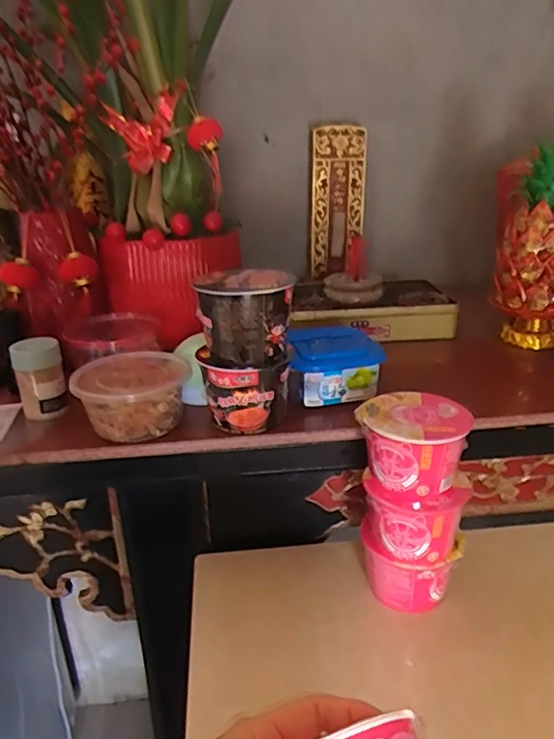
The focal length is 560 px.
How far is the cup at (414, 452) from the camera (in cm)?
52.0
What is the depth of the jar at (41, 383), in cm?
60.0
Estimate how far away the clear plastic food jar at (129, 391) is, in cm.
57.7
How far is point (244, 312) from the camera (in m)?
0.498
